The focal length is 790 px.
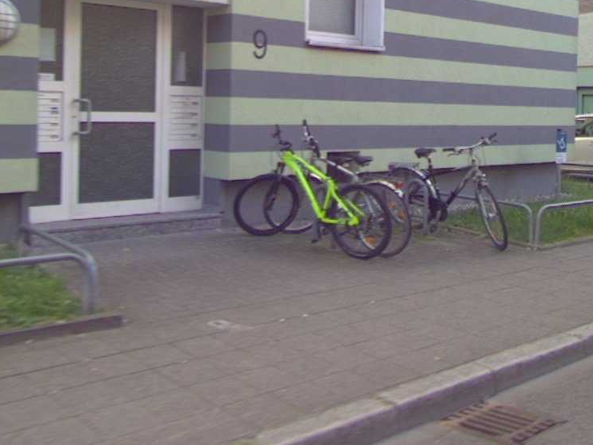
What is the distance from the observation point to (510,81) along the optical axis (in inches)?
452

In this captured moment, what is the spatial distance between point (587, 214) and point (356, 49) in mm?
3405

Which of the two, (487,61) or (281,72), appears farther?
(487,61)

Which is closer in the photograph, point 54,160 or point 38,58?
point 38,58

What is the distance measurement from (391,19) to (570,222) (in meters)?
3.12

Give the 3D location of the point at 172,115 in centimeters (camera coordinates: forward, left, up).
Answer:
(822, 130, 107)

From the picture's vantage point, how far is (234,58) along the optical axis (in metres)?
8.14

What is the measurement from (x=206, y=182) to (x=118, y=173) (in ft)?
3.57

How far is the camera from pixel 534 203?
10.3 metres

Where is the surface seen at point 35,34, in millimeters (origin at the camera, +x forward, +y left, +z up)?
(7122, 2418, 1661)

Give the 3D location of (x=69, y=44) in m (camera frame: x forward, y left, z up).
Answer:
(7.35, 2.17, 1.62)

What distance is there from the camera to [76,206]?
25.1 feet

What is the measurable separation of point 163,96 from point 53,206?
62.4 inches

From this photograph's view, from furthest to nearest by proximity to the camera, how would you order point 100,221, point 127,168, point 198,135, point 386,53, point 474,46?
point 474,46 → point 386,53 → point 198,135 → point 127,168 → point 100,221

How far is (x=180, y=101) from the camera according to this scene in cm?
829

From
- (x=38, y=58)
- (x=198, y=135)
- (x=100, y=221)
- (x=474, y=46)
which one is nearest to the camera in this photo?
(x=38, y=58)

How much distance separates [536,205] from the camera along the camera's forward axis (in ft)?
32.9

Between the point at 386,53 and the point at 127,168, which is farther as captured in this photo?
the point at 386,53

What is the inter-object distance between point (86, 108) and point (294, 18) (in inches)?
98.9

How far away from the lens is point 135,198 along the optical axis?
8.08m

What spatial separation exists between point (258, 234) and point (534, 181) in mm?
6146

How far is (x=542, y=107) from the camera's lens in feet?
39.9

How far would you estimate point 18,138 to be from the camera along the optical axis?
6.67 m
